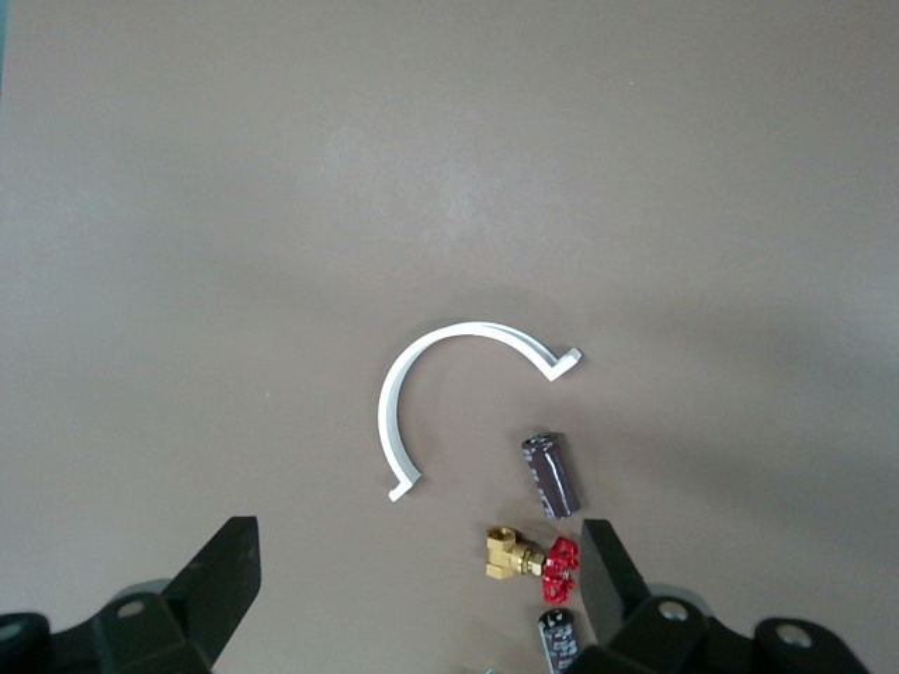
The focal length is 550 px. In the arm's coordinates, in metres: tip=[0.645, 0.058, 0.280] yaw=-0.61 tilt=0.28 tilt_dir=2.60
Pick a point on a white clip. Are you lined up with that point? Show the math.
White clip: pixel (554, 365)
Where the gripper would land: (541, 383)
Gap right in the picture ≈ 0.013 m
Gap up in the picture ≈ 0.018 m
Picture right, in the arm's axes = (cos(yaw), sin(yaw)) = (cos(-0.61), sin(-0.61)) = (0.820, -0.573)
Picture up, in the arm's axes = (-sin(yaw), cos(yaw)) = (0.573, 0.820)
Move = gap right × picture right + gap up × picture up = 0.013 × (0.820, -0.573) + 0.018 × (0.573, 0.820) = (0.021, 0.007) m
Target = tip + move = (0.645, 0.058) + (0.021, 0.007) = (0.666, 0.065) m
Length of the move = √(0.021² + 0.007²) = 0.022 m
Lined up (within 0.02 m)? 0.022 ≥ 0.02, so no
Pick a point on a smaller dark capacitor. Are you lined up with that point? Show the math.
Smaller dark capacitor: pixel (556, 624)
Where the gripper would land: (541, 383)
Gap right in the picture ≈ 0.016 m
Gap up in the picture ≈ -0.195 m
Picture right, in the arm's axes = (cos(yaw), sin(yaw)) = (cos(-0.61), sin(-0.61)) = (0.820, -0.573)
Picture up, in the arm's axes = (-sin(yaw), cos(yaw)) = (0.573, 0.820)
Move = gap right × picture right + gap up × picture up = 0.016 × (0.820, -0.573) + (-0.195) × (0.573, 0.820) = (-0.099, -0.169) m
Target = tip + move = (0.645, 0.058) + (-0.099, -0.169) = (0.546, -0.111) m
Length of the move = √((-0.099)² + (-0.169)²) = 0.196 m
Lined up (within 0.02 m)? 0.196 ≥ 0.02, so no
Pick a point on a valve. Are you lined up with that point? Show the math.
Valve: pixel (513, 555)
Where the gripper would land: (541, 383)
Gap right in the picture ≈ -0.019 m
Gap up in the picture ≈ -0.139 m
Picture right, in the arm's axes = (cos(yaw), sin(yaw)) = (cos(-0.61), sin(-0.61)) = (0.820, -0.573)
Picture up, in the arm's axes = (-sin(yaw), cos(yaw)) = (0.573, 0.820)
Move = gap right × picture right + gap up × picture up = -0.019 × (0.820, -0.573) + (-0.139) × (0.573, 0.820) = (-0.095, -0.103) m
Target = tip + move = (0.645, 0.058) + (-0.095, -0.103) = (0.550, -0.045) m
Length of the move = √((-0.095)² + (-0.103)²) = 0.140 m
Lined up (within 0.02 m)? 0.140 ≥ 0.02, so no
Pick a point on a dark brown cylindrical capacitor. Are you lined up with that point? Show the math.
Dark brown cylindrical capacitor: pixel (559, 499)
Where the gripper would land: (541, 383)
Gap right in the picture ≈ 0.018 m
Gap up in the picture ≈ -0.086 m
Picture right, in the arm's axes = (cos(yaw), sin(yaw)) = (cos(-0.61), sin(-0.61)) = (0.820, -0.573)
Picture up, in the arm's axes = (-sin(yaw), cos(yaw)) = (0.573, 0.820)
Move = gap right × picture right + gap up × picture up = 0.018 × (0.820, -0.573) + (-0.086) × (0.573, 0.820) = (-0.035, -0.081) m
Target = tip + move = (0.645, 0.058) + (-0.035, -0.081) = (0.610, -0.023) m
Length of the move = √((-0.035)² + (-0.081)²) = 0.088 m
Lined up (within 0.02 m)? 0.088 ≥ 0.02, so no
